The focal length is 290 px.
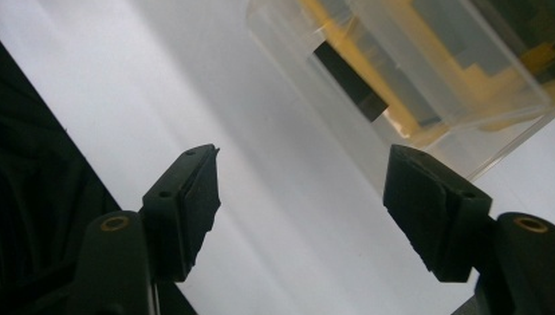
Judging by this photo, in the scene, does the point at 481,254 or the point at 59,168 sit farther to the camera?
the point at 59,168

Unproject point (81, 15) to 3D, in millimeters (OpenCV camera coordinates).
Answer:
(-217, -157, 320)

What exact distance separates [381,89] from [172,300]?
1.008 feet

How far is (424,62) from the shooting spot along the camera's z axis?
21.3 centimetres

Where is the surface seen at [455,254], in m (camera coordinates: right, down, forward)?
(0.045, 0.024, 0.073)

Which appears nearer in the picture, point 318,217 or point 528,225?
point 528,225

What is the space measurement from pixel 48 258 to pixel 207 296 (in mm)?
214

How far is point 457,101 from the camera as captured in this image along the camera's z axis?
21.1 centimetres

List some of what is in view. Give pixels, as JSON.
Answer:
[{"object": "drawer", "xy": [409, 78]}]

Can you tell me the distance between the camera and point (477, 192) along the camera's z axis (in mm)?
70

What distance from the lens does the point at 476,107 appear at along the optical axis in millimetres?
203

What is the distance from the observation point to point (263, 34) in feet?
1.059

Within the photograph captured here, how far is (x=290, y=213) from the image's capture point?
311 millimetres

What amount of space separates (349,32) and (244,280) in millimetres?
276

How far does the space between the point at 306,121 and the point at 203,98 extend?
0.377 ft

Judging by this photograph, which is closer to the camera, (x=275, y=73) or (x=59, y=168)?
(x=275, y=73)

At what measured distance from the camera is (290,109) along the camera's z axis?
1.044ft

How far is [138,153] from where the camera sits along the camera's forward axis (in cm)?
31.3
